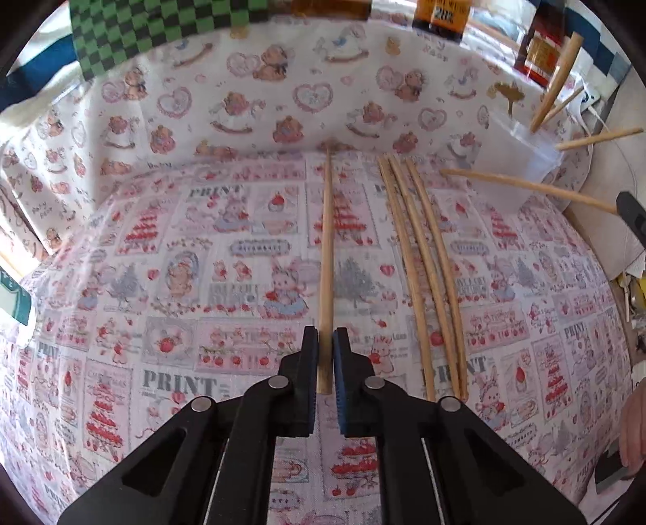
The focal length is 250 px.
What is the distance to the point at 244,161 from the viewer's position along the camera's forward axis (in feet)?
0.752

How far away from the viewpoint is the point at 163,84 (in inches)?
5.53

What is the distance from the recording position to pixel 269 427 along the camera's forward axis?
5.6cm

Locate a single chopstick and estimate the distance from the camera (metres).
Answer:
(326, 250), 0.160 metres

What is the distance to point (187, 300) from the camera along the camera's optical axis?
14.9 centimetres

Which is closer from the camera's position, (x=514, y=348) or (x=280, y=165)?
(x=514, y=348)

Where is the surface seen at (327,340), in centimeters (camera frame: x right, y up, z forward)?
(0.3, -3.5, 11.8)

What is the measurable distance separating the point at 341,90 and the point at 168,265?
0.210 meters

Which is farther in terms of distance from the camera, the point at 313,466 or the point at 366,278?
the point at 366,278

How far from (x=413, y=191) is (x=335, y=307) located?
14.4 cm

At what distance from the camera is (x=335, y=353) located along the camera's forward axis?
0.100m

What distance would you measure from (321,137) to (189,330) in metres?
0.211

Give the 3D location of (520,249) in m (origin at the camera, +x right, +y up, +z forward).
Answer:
(0.204, 0.021, 0.194)

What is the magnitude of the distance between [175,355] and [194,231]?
0.326 feet

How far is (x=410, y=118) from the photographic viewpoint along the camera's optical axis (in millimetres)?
213

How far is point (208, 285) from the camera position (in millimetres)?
156

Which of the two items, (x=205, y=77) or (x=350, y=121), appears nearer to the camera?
(x=205, y=77)

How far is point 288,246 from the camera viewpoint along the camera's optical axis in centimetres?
17.6
